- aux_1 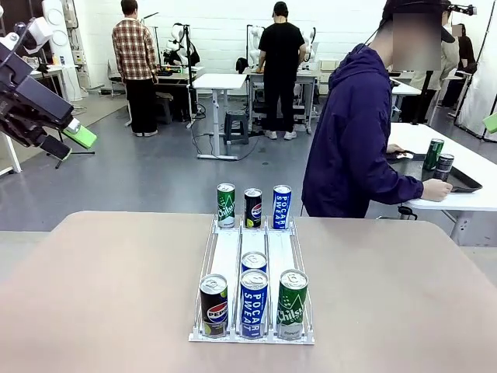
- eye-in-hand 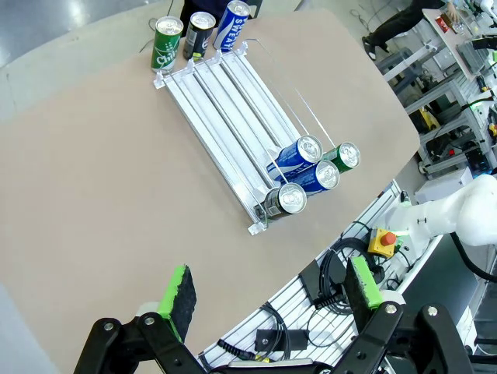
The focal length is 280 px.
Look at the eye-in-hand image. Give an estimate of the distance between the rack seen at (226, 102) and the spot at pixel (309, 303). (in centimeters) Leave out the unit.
56.4

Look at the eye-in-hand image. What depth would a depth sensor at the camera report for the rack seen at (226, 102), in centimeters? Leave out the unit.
59.5

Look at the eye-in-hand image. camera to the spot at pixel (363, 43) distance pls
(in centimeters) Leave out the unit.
234.9

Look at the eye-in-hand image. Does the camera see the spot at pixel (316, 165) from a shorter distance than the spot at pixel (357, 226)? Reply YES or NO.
YES

